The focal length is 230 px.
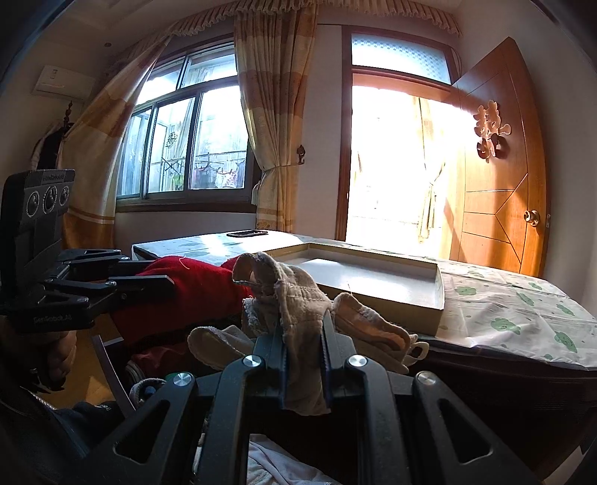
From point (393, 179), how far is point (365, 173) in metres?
0.362

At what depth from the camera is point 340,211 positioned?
129.4cm

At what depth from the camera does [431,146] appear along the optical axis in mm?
2293

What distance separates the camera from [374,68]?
1.041m

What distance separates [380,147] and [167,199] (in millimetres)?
2391

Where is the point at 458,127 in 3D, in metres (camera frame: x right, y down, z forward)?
(0.968, -0.806, 0.996)

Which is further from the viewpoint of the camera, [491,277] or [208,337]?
[491,277]

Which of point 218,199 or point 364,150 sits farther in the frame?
point 364,150

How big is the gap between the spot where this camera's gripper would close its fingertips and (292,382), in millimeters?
44

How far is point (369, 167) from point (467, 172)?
1.689 metres

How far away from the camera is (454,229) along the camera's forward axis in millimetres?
1171

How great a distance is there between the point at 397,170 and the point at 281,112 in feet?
6.273

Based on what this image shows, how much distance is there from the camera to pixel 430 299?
297mm

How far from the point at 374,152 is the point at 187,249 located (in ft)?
8.614

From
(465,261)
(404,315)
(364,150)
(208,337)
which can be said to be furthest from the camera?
(364,150)

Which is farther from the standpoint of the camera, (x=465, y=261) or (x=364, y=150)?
(x=364, y=150)

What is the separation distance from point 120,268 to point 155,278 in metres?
0.051

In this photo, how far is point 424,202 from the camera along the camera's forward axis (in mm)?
2486

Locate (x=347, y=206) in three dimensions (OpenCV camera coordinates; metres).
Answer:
(0.268, -0.299, 1.285)

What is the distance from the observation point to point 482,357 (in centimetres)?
13.8

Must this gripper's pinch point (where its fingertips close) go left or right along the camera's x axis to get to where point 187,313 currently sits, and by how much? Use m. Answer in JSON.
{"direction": "left", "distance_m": 0.082}

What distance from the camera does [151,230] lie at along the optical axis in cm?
148.4

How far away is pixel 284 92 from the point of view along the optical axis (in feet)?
3.560

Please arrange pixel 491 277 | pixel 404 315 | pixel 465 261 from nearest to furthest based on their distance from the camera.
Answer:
pixel 404 315
pixel 491 277
pixel 465 261

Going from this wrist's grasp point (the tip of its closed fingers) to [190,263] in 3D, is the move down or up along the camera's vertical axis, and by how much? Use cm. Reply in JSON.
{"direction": "up", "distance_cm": 3.2}

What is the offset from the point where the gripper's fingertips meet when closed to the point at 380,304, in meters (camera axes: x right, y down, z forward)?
(0.076, 0.009, 0.083)

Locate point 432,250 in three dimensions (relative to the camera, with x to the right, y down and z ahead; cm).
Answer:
(168.7, -9.7, 260.0)
